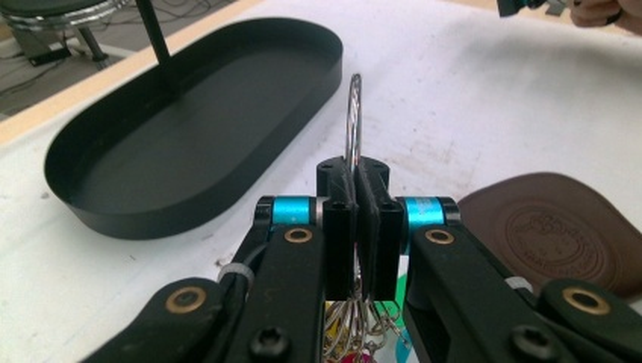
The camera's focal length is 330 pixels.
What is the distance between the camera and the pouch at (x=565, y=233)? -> It's 18.6 centimetres away.
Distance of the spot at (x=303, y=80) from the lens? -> It's roughly 34.3 centimetres from the lens.
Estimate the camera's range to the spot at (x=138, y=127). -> About 29.6 centimetres.
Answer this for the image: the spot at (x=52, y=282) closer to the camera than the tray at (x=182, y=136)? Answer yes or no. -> Yes
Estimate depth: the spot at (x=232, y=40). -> Roughly 37.6 centimetres.
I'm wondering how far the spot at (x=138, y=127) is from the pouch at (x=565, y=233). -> I get 33.4 centimetres.
